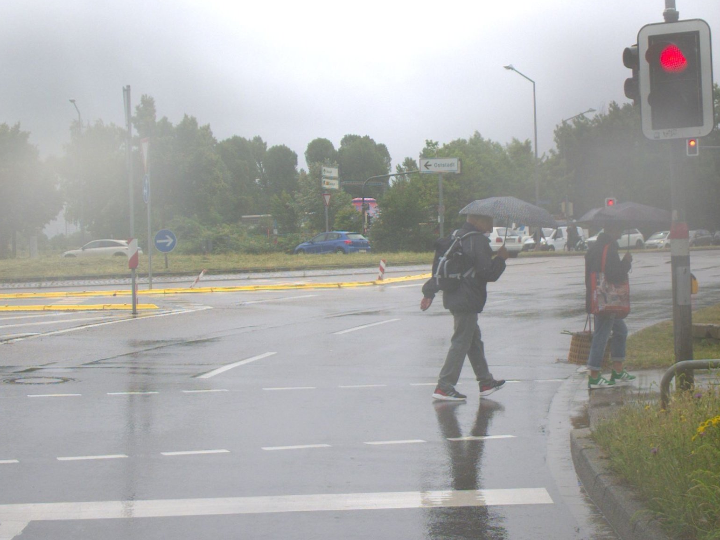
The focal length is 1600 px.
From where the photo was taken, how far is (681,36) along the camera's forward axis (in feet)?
44.5

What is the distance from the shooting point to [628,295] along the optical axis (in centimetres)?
1458

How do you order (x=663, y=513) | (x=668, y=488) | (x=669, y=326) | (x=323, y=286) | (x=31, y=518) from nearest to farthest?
(x=663, y=513) → (x=668, y=488) → (x=31, y=518) → (x=669, y=326) → (x=323, y=286)

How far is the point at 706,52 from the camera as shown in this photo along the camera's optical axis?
13629 millimetres

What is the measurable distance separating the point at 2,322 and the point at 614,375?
1212cm

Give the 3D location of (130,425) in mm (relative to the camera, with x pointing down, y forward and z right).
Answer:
(2526, 26117, -3750)

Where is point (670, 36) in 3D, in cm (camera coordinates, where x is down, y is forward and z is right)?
(-197, 1362, 264)

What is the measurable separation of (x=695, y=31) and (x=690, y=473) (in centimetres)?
656

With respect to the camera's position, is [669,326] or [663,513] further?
[669,326]

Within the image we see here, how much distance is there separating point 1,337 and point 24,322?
353 cm

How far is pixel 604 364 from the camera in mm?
14689

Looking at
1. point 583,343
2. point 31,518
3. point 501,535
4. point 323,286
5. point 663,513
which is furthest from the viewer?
point 323,286

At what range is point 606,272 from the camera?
1457cm

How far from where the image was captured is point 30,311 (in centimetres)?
2711

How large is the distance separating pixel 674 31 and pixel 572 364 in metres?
3.17

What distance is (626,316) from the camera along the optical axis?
47.6ft

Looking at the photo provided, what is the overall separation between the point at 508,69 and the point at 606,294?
1441 inches

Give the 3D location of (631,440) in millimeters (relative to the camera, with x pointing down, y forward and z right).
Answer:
(988, 9333, 1581)

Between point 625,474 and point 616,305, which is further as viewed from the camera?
point 616,305

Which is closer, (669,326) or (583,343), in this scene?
(583,343)

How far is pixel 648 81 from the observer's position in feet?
45.8

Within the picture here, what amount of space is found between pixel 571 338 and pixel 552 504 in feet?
19.2

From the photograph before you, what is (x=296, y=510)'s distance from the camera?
345 inches
